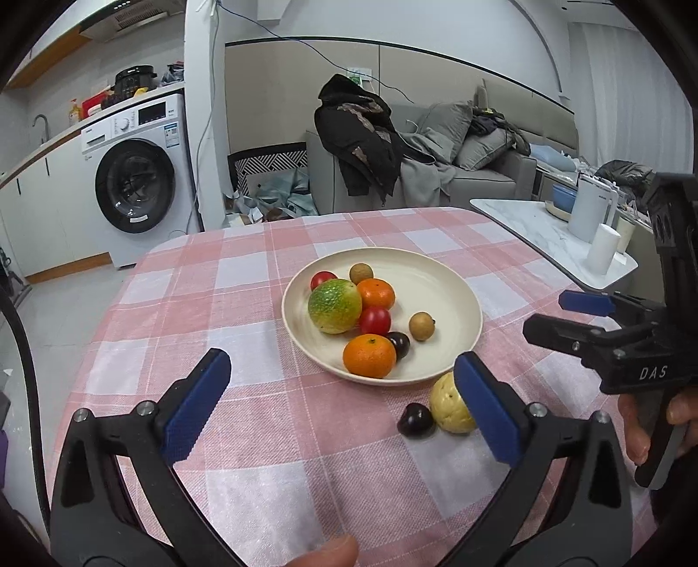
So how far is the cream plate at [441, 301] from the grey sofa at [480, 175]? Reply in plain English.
Estimated: 135.2 cm.

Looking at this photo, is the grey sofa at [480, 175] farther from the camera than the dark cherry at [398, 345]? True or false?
True

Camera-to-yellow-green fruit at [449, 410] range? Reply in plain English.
Depth: 14.5 cm.

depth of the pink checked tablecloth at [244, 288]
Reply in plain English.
The pink checked tablecloth at [244, 288] sits about 31.3 cm away.

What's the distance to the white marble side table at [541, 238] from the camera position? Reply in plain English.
Approximately 64.7 cm.

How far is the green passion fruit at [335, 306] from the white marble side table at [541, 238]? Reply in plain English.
Straight line: 76.0 cm.

